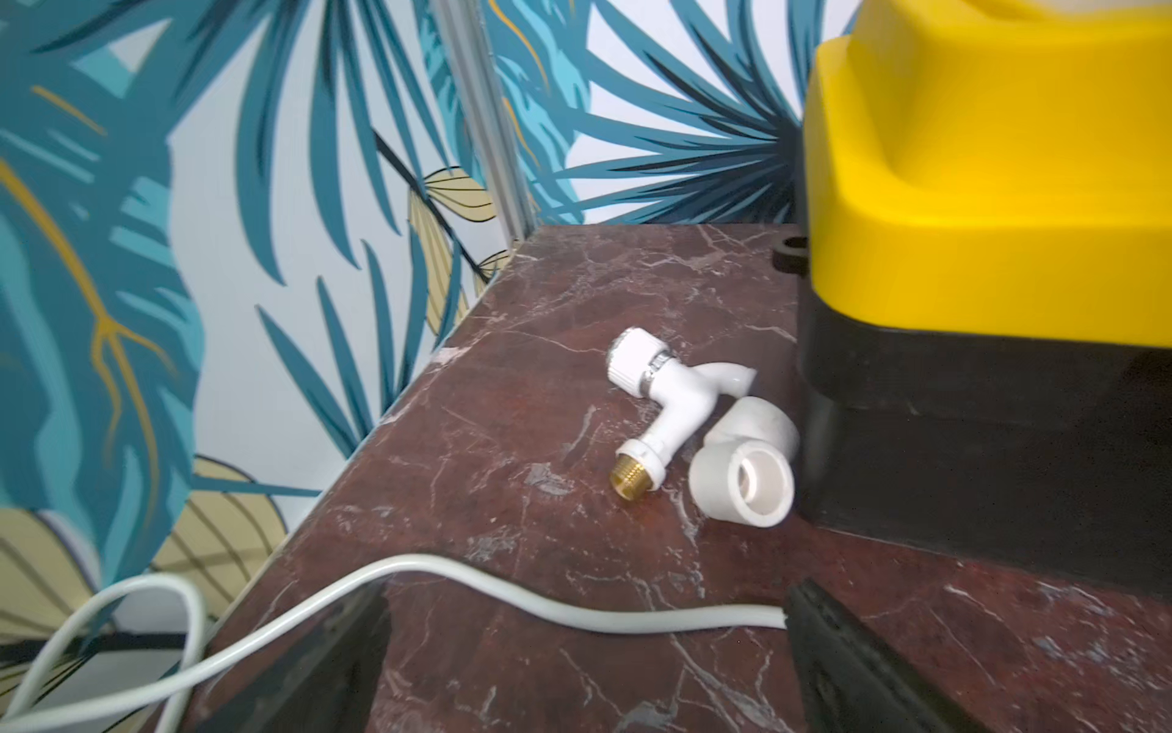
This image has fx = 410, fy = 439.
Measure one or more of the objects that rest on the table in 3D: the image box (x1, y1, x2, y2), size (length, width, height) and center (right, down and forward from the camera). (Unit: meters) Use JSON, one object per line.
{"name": "white pipe elbow fitting", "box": [689, 397, 799, 527], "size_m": [0.060, 0.041, 0.051], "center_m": [0.077, 0.047, 0.196]}

